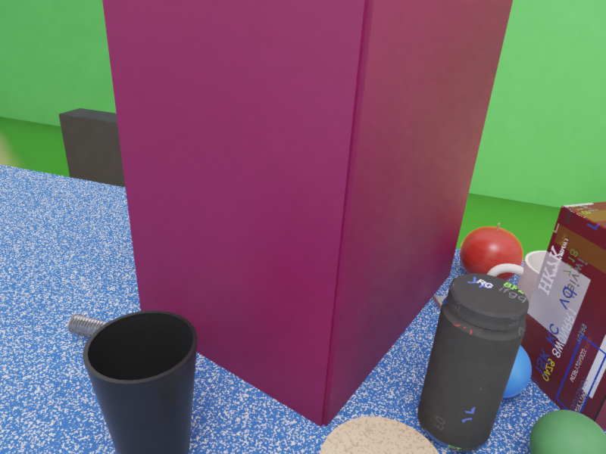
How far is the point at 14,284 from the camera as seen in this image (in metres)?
0.566

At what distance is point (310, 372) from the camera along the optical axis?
38.7 cm

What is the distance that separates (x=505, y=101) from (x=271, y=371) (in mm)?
2483

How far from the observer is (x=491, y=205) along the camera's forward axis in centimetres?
260.3

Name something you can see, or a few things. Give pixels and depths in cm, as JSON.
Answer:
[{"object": "cup", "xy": [149, 401], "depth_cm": 30.4}, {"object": "jar", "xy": [471, 359], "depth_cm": 34.3}]

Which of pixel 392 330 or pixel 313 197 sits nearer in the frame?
pixel 313 197

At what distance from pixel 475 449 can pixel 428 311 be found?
196 millimetres

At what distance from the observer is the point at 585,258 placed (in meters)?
0.396

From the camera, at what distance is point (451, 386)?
1.186 feet

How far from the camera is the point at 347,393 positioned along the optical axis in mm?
424

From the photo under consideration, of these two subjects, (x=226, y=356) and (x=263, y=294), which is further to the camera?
(x=226, y=356)

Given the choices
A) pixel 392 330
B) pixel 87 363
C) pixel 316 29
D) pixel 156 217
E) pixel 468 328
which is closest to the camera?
pixel 316 29

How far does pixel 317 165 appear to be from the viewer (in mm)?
311

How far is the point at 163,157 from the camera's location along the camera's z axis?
1.317 feet

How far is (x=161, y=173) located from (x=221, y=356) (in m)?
0.183

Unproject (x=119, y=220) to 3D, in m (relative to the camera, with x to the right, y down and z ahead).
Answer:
(-0.286, -0.010, 0.731)

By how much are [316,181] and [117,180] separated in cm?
236.2

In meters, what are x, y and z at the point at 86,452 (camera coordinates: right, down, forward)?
(-0.171, 0.178, 0.370)
